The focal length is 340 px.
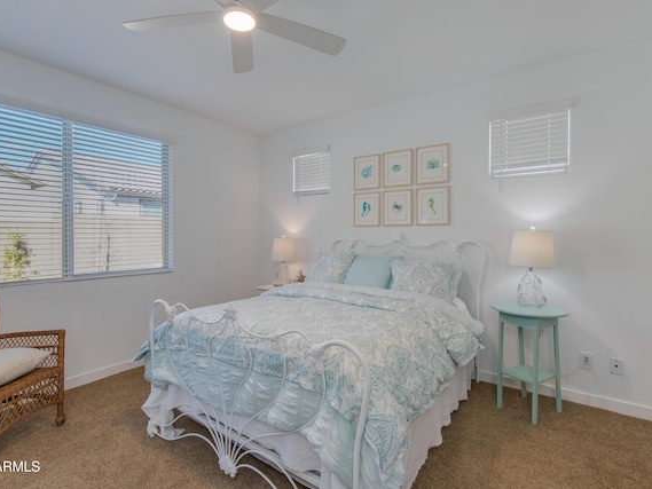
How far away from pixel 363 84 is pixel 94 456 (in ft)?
11.0

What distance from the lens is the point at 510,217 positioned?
2.90m

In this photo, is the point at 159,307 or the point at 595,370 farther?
the point at 159,307

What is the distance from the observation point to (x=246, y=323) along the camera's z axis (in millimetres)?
2017

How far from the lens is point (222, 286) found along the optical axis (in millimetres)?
4224

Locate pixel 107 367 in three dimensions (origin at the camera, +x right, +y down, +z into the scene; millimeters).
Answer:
(-2017, 1129, 3167)

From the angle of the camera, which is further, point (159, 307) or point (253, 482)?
point (159, 307)

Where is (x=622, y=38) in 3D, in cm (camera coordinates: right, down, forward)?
(204, -142, 238)

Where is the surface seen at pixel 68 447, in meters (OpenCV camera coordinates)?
(-1.57, 1.24, 2.09)

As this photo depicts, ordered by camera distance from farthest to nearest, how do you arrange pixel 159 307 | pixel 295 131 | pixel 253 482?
pixel 295 131
pixel 159 307
pixel 253 482

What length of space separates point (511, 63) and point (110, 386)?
4245mm

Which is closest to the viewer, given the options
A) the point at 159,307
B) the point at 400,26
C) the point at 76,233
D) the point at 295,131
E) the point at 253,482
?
the point at 253,482

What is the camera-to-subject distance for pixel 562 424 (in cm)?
236

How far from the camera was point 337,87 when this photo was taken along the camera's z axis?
10.4 feet

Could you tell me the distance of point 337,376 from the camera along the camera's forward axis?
4.74 ft

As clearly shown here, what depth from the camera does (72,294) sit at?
2.95 m

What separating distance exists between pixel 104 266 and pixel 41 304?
0.57m

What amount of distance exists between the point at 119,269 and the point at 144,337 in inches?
28.6

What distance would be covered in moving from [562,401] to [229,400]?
2.53 metres

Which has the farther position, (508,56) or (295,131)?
(295,131)

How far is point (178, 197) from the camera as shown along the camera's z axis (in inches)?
146

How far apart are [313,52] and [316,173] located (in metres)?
1.69

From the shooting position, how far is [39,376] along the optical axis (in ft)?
7.20
